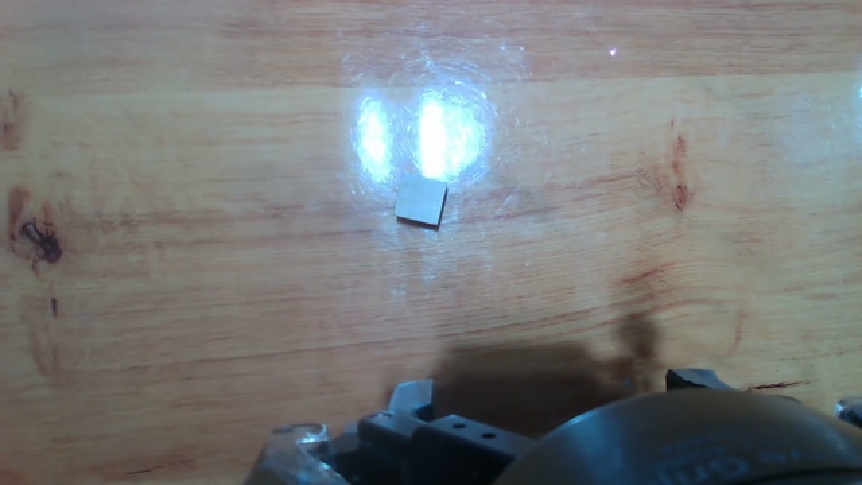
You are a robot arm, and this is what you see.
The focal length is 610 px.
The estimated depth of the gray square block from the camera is 39.8 cm.
